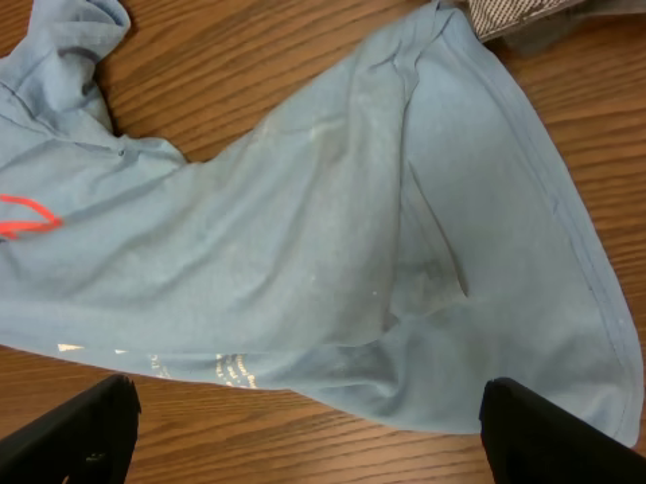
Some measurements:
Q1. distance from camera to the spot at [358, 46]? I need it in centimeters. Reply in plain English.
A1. Approximately 26.7 cm.

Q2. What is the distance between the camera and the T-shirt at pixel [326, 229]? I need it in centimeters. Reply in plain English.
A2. The camera is 29.3 cm from the T-shirt at pixel [326, 229].

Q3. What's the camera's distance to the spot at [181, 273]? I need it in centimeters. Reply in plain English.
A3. Roughly 32.0 cm from the viewpoint.

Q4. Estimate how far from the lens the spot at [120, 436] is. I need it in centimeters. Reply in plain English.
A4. Estimated at 8.6 cm.

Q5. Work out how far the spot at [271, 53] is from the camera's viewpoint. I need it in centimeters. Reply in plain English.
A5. It's about 27.8 cm away.

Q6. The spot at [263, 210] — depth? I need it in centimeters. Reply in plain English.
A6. The depth is 29.9 cm.

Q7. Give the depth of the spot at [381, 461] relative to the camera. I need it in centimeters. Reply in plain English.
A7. Depth: 31.8 cm.

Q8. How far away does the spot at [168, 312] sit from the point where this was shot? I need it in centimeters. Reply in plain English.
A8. Roughly 32.7 cm.

